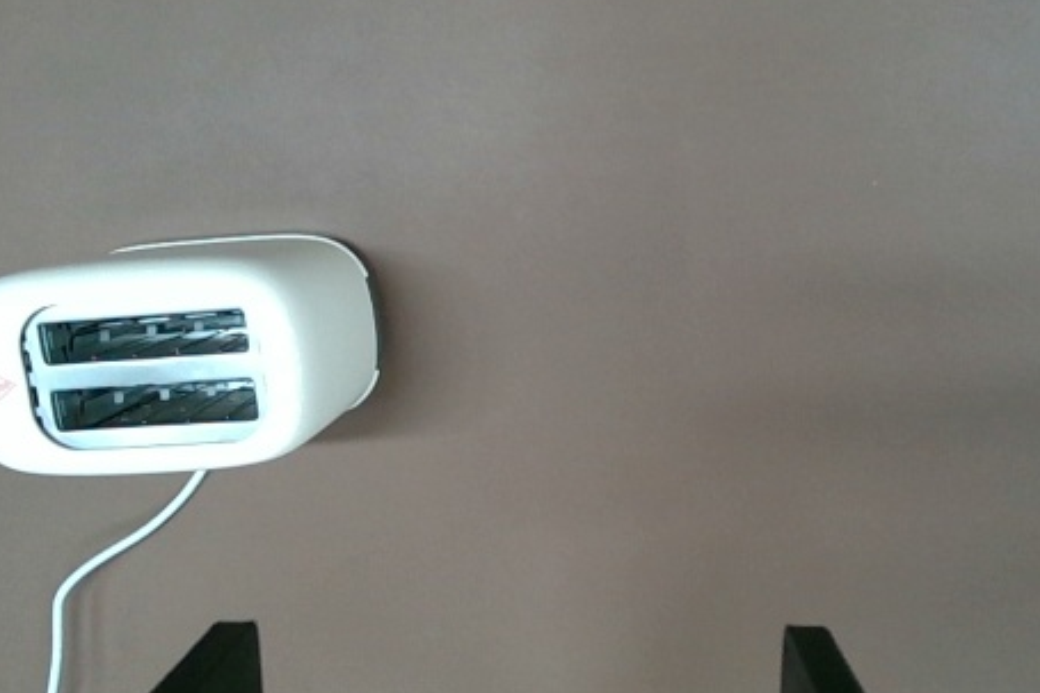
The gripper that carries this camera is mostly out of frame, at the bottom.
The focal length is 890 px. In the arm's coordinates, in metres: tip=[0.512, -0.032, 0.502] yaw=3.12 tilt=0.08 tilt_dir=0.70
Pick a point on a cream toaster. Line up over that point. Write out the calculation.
Cream toaster: pixel (168, 360)
Spot straight below the gripper: (605, 330)
Offset right in the image ~ -0.263 m
Offset up in the image ~ 0.001 m
Image right, in the arm's axes = (cos(yaw), sin(yaw)) = (cos(3.12), sin(3.12)) = (-1.000, 0.022)
Image up, in the arm's axes = (-sin(yaw), cos(yaw)) = (-0.022, -1.000)
Move = offset right * image right + offset up * image up = -0.263 * (-1.000, 0.022) + 0.001 * (-0.022, -1.000) = (0.263, -0.007) m
Goal = tip + move = (0.512, -0.032) + (0.263, -0.007) = (0.775, -0.039) m
Distance to move = sqrt(0.263**2 + (-0.007)**2) = 0.263 m
Lined up before moving (within 0.02 m)? 0.263 >= 0.02, so no
